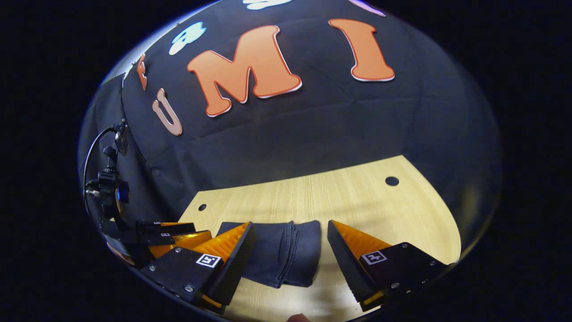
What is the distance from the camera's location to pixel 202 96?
1.287 feet

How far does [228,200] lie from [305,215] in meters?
0.375

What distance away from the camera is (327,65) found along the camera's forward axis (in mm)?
318

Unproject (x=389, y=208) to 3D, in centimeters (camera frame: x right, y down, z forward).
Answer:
(32.0, 15.5, 34.2)

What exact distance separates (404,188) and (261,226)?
0.526 meters

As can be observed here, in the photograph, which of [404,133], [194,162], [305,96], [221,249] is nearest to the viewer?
[221,249]

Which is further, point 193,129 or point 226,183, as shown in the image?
point 226,183

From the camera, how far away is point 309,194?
0.521 m

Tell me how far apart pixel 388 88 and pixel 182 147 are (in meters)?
0.910

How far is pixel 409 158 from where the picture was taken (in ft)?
1.790

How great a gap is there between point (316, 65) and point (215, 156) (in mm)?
555

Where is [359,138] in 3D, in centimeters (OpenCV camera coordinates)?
(27.7, -11.3, 48.8)

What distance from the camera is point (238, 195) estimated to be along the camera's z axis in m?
0.625

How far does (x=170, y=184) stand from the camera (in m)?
0.729

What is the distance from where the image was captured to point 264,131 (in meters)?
0.482

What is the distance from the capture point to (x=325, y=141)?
500 millimetres

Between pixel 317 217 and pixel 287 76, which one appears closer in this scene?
pixel 287 76

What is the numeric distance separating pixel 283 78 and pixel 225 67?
19.8cm

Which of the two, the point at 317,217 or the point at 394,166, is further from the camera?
the point at 394,166

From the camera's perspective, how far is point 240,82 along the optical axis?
1.177 ft

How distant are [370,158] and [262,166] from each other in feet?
1.560

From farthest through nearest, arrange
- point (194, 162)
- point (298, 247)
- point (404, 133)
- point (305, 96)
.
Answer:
point (194, 162)
point (404, 133)
point (305, 96)
point (298, 247)

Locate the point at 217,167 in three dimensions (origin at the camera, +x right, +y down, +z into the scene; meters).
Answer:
(-0.321, 0.017, 0.611)
